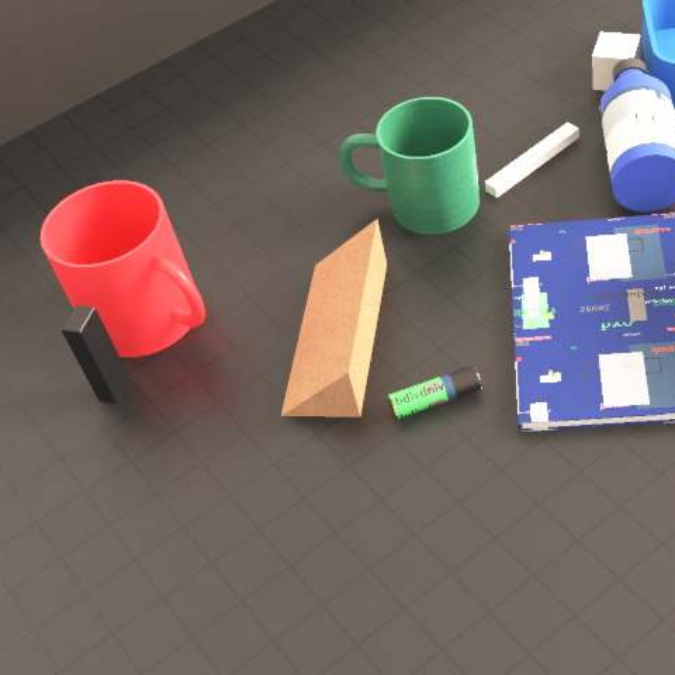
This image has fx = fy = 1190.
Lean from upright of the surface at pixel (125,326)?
0°
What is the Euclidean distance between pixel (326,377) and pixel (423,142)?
25 cm
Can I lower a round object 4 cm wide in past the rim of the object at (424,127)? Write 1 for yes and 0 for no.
1
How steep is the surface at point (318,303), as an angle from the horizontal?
41°
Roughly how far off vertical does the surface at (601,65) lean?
0°
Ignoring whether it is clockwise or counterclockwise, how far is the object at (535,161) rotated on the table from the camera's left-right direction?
39°
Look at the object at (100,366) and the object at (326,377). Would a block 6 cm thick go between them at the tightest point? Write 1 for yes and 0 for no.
1
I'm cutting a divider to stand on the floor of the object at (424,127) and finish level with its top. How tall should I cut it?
8 cm
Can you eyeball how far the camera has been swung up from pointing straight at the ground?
43°
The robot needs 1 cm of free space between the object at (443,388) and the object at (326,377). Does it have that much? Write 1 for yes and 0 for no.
1
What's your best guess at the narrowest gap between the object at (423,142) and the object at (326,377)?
4 cm
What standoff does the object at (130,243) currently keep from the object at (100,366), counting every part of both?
2 cm
